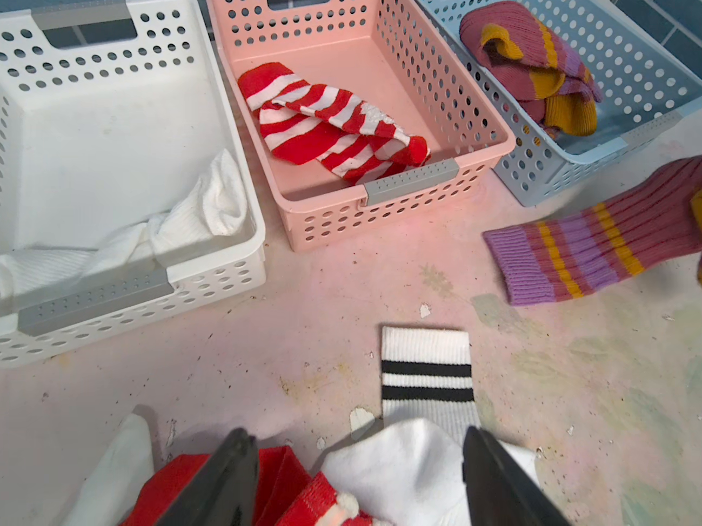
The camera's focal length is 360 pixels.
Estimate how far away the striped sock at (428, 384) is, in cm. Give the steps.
True size: about 7.0 cm
Edges: (382, 384), (472, 384)
Size in pixels = 472 - 382 = 90 px
Distance from the camera = focal length * true size / size in pixels = 360 * 7.0 / 90 = 28.0 cm
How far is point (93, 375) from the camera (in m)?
0.269
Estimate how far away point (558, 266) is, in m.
0.331
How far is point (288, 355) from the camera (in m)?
0.287
